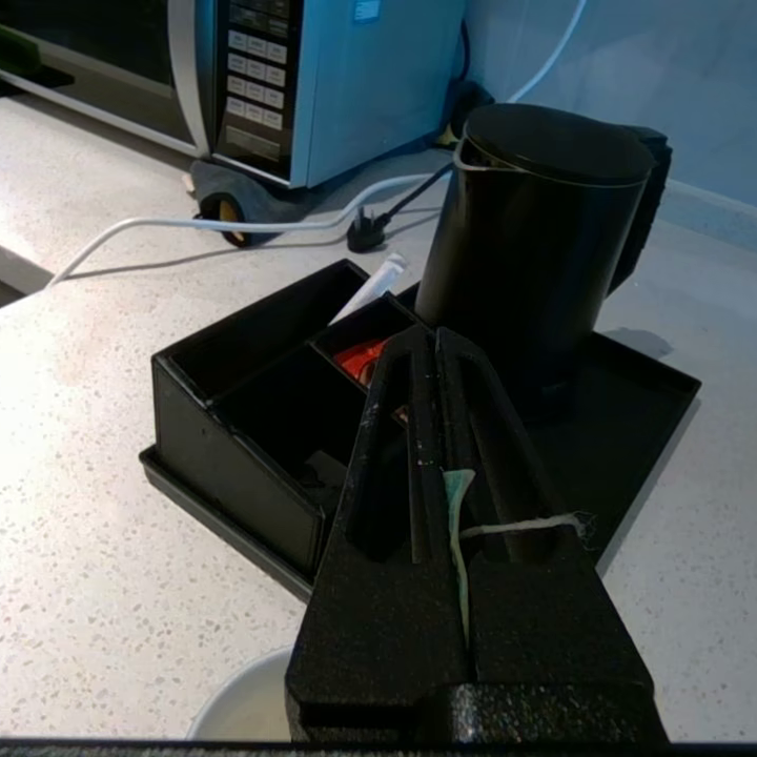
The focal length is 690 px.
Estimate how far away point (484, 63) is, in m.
0.86
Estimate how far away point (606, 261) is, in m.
0.43
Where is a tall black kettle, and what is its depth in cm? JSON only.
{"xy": [560, 175], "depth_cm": 38.3}
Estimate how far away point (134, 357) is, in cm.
48.8
